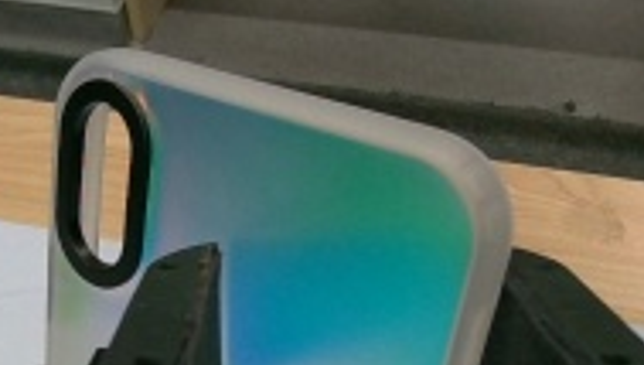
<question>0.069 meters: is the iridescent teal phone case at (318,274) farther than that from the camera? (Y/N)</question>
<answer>Y</answer>
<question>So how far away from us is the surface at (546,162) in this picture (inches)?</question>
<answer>Approximately 50.1 inches</answer>
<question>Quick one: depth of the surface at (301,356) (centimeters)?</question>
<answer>Approximately 10.2 centimeters</answer>
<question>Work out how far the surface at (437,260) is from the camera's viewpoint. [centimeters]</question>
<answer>Approximately 8.9 centimeters</answer>
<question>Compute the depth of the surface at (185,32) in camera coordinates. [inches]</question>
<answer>Approximately 60.1 inches</answer>
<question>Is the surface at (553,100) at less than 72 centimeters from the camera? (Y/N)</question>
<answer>N</answer>
